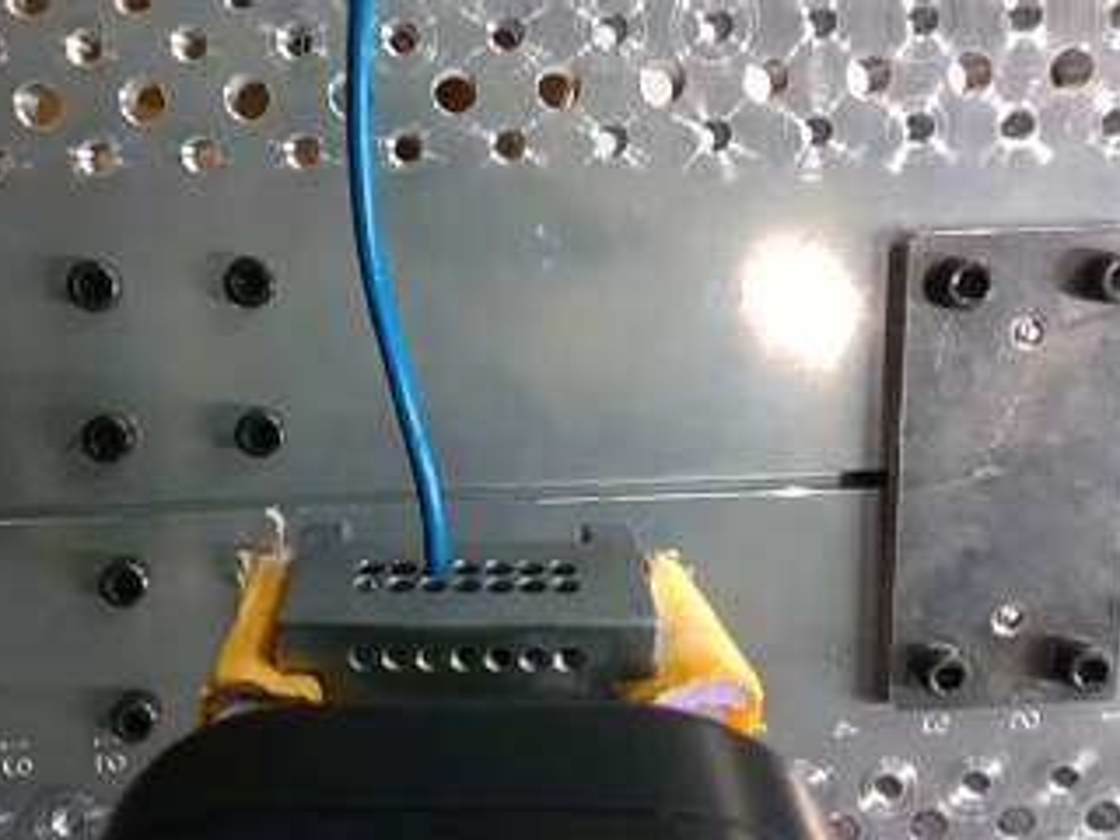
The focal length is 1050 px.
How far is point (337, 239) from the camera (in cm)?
20.9
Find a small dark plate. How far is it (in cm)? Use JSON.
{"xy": [1016, 467], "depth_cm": 21.7}
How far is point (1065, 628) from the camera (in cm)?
22.4
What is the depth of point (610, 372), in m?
0.216
